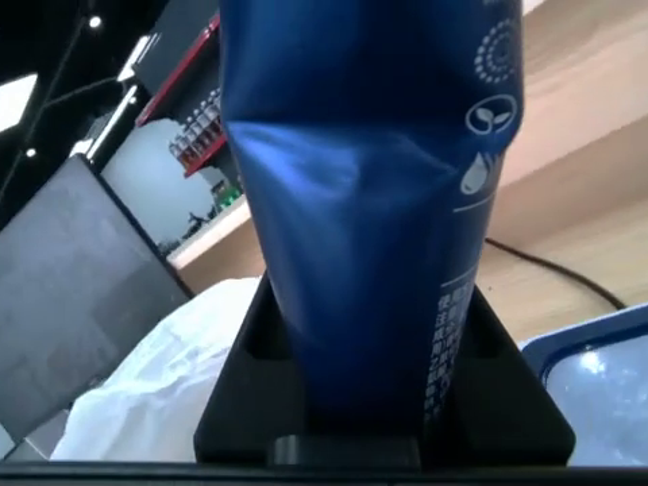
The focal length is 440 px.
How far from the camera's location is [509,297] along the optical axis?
0.342 meters

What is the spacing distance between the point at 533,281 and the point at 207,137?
1863mm

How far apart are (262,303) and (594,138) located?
0.432 meters

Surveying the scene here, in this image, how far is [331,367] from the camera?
0.063 meters

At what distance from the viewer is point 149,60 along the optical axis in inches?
81.06

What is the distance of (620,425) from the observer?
0.492ft

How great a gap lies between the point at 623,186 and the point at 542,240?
0.232 feet

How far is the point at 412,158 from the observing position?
0.155 feet

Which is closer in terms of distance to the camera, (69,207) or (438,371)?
(438,371)

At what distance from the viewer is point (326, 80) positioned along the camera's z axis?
4.5cm

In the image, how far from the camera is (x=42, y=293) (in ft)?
2.274

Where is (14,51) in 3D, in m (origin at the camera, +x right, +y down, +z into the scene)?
(-1.938, -1.197, 2.752)

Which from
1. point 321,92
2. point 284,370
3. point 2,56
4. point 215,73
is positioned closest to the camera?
point 321,92

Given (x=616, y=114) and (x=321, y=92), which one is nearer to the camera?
(x=321, y=92)

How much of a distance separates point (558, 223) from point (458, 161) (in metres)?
0.363

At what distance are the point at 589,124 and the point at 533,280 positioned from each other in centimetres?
17.8

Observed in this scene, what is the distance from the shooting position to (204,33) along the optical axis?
1796 mm

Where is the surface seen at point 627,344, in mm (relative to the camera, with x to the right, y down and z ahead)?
(116, 39, 167)

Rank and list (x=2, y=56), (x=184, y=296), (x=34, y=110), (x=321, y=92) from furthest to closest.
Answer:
(x=34, y=110) → (x=2, y=56) → (x=184, y=296) → (x=321, y=92)

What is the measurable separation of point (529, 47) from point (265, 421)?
42.2 cm

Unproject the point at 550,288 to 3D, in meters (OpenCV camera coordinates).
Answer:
(0.164, 0.033, 0.317)

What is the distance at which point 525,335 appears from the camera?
29.9 centimetres
